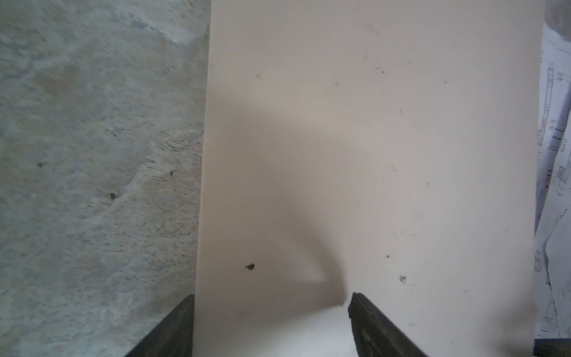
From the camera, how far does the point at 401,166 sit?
0.111 metres

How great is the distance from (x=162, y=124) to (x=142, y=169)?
2.1 cm

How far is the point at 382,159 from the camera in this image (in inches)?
4.23

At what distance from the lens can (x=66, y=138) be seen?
7.9cm

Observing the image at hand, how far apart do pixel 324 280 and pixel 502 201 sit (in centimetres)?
13.3

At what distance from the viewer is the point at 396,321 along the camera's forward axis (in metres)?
0.117

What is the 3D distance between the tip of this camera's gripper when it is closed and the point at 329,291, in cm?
3.7

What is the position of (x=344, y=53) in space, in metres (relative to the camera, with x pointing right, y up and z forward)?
(0.034, 0.063, 0.099)

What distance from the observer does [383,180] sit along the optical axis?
0.357 ft

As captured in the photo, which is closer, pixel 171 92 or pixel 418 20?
pixel 171 92

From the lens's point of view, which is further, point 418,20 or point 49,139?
point 418,20

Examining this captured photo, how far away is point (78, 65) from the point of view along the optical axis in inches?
3.09

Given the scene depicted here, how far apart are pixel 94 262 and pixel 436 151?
181mm

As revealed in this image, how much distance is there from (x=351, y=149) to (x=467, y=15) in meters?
0.109

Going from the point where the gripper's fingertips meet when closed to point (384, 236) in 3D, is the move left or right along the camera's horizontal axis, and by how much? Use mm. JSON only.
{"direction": "right", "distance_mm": 61}

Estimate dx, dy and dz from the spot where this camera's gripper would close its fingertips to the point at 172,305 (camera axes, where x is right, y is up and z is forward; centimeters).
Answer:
(-5.0, -0.2, 0.2)

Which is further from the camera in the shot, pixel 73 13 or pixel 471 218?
pixel 471 218

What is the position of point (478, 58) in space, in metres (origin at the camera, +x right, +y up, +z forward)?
(0.124, 0.075, 0.123)

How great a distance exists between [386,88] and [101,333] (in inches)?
6.91

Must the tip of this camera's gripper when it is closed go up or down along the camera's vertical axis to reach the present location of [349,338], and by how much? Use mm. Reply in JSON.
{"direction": "down", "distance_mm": 29}

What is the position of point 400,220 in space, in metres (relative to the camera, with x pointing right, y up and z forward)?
(0.070, -0.017, 0.113)

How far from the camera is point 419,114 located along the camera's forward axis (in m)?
0.112

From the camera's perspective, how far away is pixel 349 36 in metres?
0.099

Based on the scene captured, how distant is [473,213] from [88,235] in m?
0.210

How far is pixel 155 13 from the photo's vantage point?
0.085 meters
